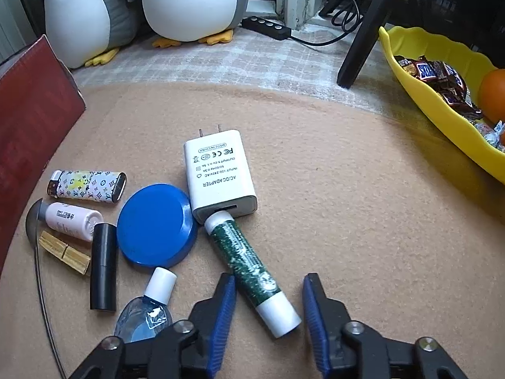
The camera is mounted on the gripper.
Q1. Using column numbers that increase to the right, is the column of the patterned lighter the bigger number compared with the green lip balm tube?
A1. no

Q2. Would someone who claims the blue round lid lies left of the image centre be mistaken?
A2. no

Q3. If the blue round lid is struck on the side facing away from the green lip balm tube, which way does it get knocked from the camera's view, right or left?
A3. right

Q4. Would cropping away the left half of the photo leave the patterned lighter in it?
A4. no

Q5. Going by the picture, should the yellow bowl at x=411, y=43 be shifted left or right to make it more off-centre?
A5. right

Q6. Using top-left origin pixel coordinates, which of the patterned lighter or the small blue bottle at x=145, y=315 has the maximum vertical coordinate?
A6. the small blue bottle

